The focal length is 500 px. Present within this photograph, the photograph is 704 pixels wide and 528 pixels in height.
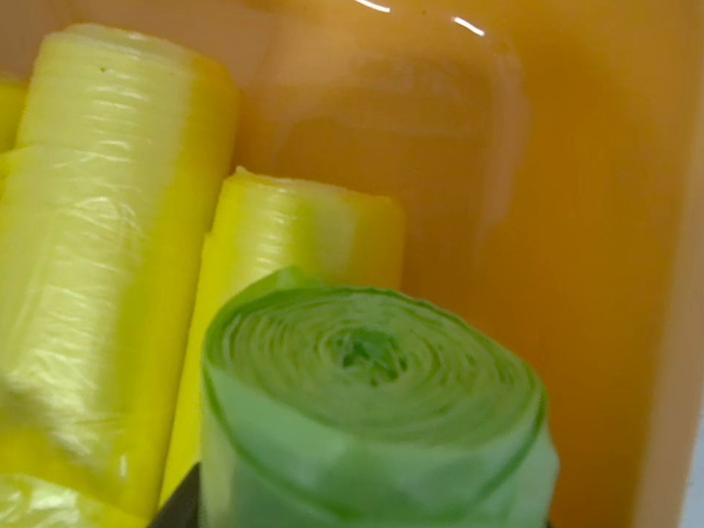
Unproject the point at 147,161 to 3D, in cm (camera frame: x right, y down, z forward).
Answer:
(-4.6, -2.2, 11.0)

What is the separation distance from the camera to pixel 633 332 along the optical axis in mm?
90

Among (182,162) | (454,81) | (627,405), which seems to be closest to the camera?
(627,405)

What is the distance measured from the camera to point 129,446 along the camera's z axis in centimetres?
11.8

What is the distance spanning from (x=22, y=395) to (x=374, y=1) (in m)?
0.13

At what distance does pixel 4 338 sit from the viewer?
4.41 inches

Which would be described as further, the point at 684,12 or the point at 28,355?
the point at 28,355

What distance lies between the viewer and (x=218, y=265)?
0.11 metres

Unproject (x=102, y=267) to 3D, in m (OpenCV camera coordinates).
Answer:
(-0.057, 0.000, 0.112)

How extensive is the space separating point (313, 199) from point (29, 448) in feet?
0.27

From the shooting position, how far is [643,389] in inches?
3.35

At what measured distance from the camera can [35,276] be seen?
0.362ft

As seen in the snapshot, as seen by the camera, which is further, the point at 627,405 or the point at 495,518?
the point at 627,405

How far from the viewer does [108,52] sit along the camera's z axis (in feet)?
0.35

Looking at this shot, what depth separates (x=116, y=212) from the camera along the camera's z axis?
0.363ft

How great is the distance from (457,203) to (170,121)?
3.34 inches

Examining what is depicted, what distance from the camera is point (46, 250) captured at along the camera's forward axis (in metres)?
0.11

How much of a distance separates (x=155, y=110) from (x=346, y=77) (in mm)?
63

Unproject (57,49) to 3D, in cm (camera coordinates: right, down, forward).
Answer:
(-6.6, -4.5, 10.6)

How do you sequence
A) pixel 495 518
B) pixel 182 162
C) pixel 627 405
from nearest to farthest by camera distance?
pixel 495 518
pixel 627 405
pixel 182 162

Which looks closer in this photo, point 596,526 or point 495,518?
point 495,518

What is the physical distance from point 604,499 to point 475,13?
4.51 inches

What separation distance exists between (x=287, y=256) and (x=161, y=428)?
0.05 m
